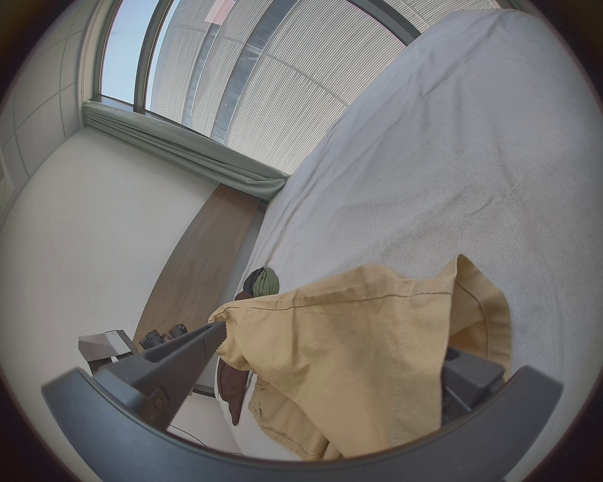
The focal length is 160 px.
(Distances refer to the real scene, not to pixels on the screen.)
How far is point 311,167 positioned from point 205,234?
0.826 metres

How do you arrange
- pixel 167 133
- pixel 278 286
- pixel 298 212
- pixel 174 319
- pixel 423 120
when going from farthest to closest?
pixel 167 133 > pixel 174 319 > pixel 298 212 > pixel 278 286 > pixel 423 120

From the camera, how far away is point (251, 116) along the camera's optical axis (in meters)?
0.947

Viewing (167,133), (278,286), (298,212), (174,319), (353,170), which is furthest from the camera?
(167,133)

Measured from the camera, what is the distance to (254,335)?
8.24 inches

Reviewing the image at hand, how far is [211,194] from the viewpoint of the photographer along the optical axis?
46.84 inches

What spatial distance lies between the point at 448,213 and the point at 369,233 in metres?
0.115

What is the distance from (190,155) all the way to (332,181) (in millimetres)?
1221

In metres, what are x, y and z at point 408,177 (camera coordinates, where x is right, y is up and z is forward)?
(0.161, 0.095, 0.207)

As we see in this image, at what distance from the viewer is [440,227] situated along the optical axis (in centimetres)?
14.0

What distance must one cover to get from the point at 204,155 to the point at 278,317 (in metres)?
1.345

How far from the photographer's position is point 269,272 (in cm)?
53.2

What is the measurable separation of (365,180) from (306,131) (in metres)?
0.955

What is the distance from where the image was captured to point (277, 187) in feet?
3.985

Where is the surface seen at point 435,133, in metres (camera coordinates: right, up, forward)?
(0.211, 0.167, 0.177)

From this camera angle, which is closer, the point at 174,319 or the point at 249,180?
the point at 174,319

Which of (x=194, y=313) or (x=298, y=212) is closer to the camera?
(x=298, y=212)

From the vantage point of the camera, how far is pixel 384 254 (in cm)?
19.6

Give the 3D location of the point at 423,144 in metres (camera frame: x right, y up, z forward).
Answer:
(0.196, 0.154, 0.195)

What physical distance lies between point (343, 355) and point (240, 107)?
137.2cm

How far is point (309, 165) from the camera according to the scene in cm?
79.8

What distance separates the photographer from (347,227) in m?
0.296

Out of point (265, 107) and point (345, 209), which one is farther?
point (265, 107)
